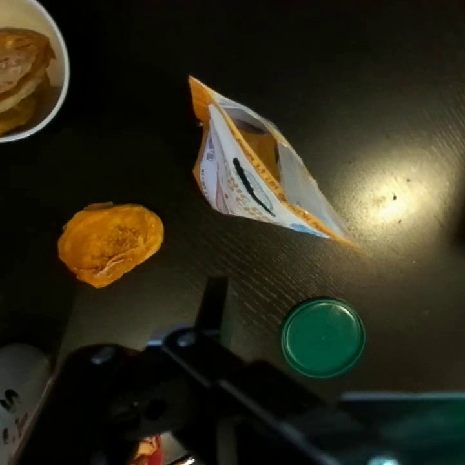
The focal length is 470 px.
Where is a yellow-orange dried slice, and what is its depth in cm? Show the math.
Location: (111, 237)
Edges: (67, 265), (149, 210)
Apparent size = √((149 − 67)² + (265 − 210)²) = 99 px
Real size ≈ 9.6 cm
Distance = focal length × real size ÷ apparent size = 470 × 9.6 ÷ 99 = 45.6 cm
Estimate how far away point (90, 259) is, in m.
0.45
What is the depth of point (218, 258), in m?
0.47
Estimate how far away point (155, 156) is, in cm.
43.9
